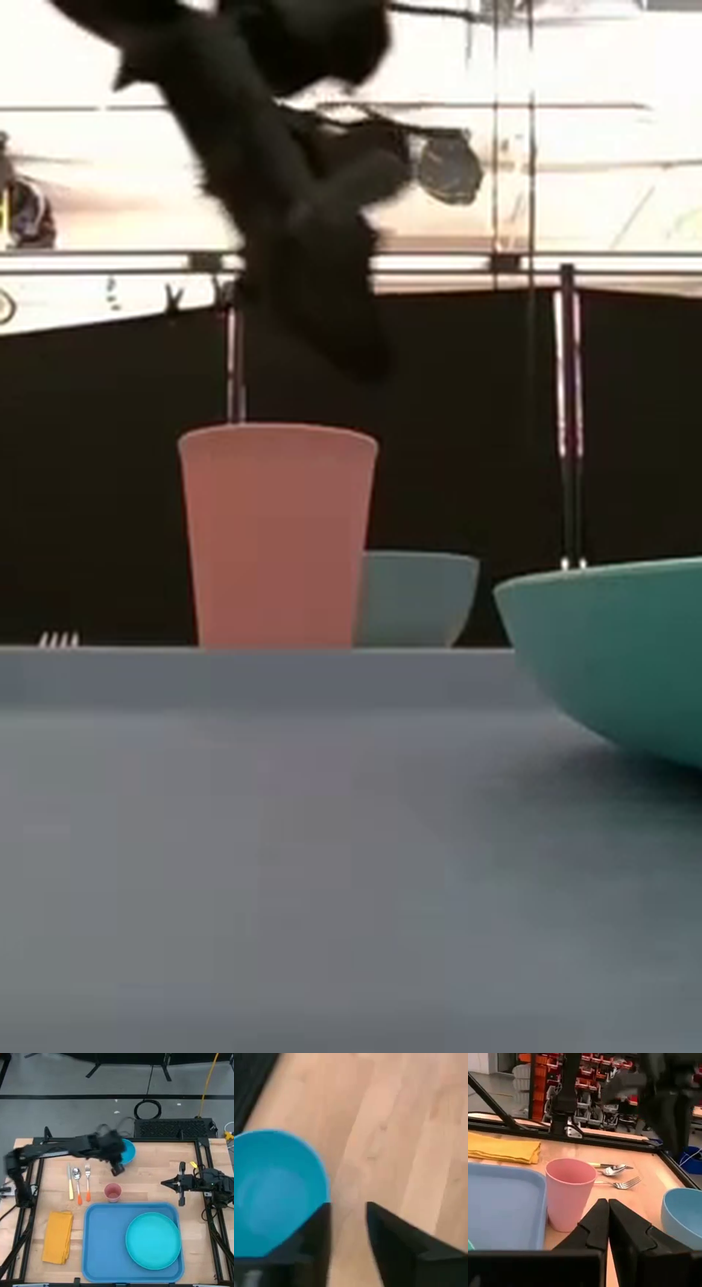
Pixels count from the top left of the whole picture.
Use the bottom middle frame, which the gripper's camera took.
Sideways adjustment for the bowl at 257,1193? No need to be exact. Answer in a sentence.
The horizontal offset in the image from the tool tip to the bowl at 257,1193 is 10 cm to the left.
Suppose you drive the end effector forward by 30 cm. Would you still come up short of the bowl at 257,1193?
No.
